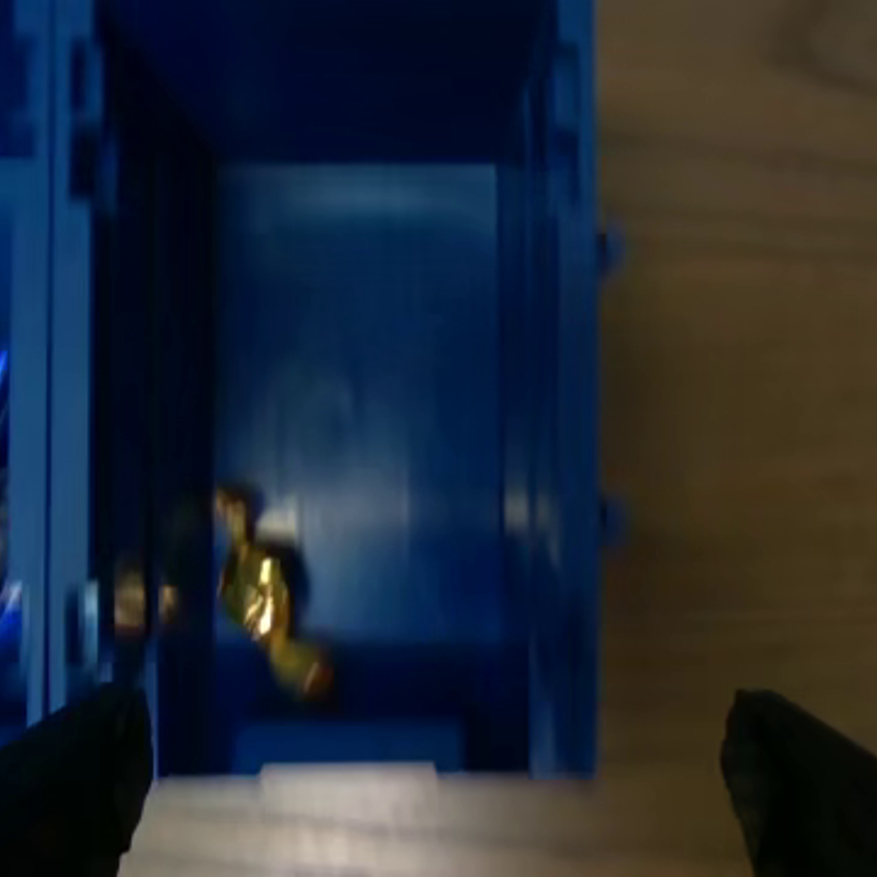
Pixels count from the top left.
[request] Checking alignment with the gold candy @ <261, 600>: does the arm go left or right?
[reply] Left
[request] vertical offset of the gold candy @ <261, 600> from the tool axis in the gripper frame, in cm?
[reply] 6.6cm down
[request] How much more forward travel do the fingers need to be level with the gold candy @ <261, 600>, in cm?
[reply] ~9.7cm
